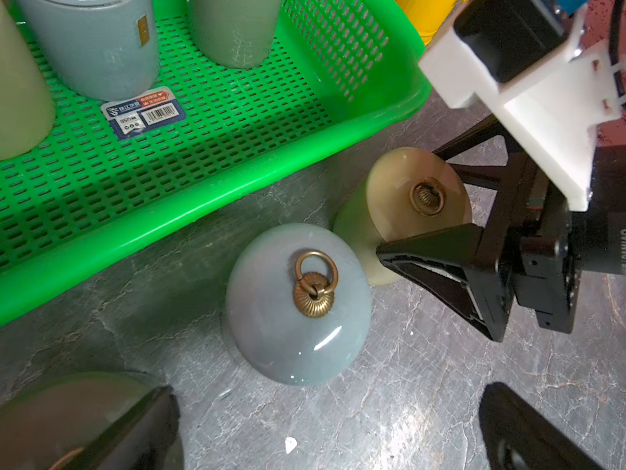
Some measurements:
### Depth of the surface at [242, 152] from the viewer (centimetres)?
28.0 cm

### What is the distance between the camera and the surface at [373, 410] (centimetres)?
24.8 cm

### For my depth test, please say which of the surface at [123, 435] and the surface at [380, 43] is the farther object.
the surface at [380, 43]

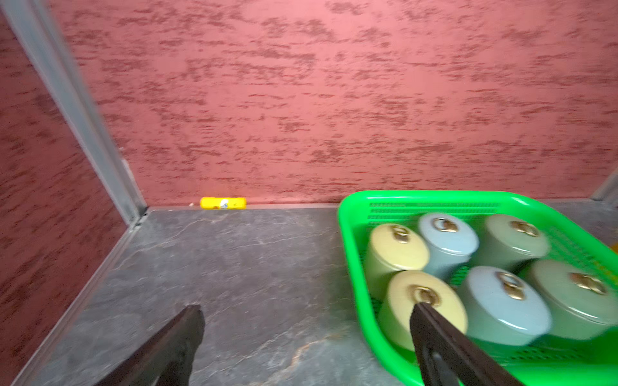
### Depth of the surface at [154, 61] from the viewer (centimetres)?
35.2 cm

### What is the distance between the camera and the surface at [451, 50] (centimetres)?
37.0 cm

### For my depth test, please say which of the surface at [560, 320] and the surface at [378, 29] is the farther object.
the surface at [378, 29]

